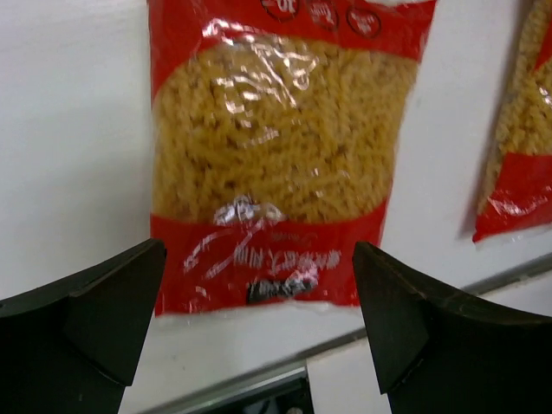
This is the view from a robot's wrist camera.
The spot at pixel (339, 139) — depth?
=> Around 20.0 cm
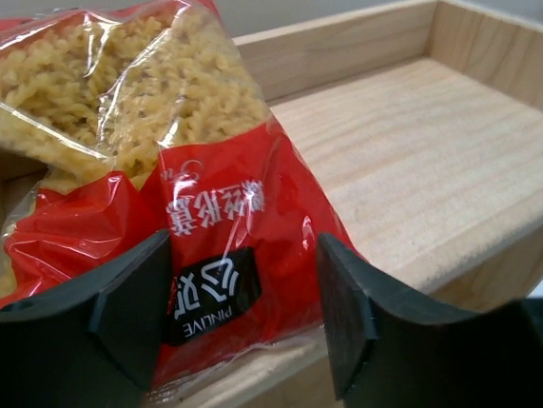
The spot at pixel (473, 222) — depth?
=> Around 20.6 cm
